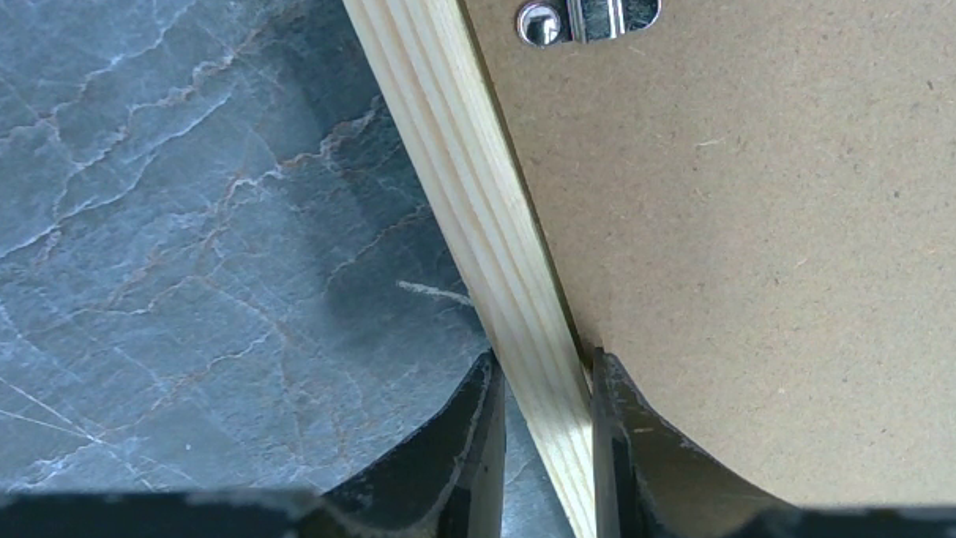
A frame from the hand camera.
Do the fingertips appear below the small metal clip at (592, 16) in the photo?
yes

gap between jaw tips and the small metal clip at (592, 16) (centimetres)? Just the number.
7.2

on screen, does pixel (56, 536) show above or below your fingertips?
below

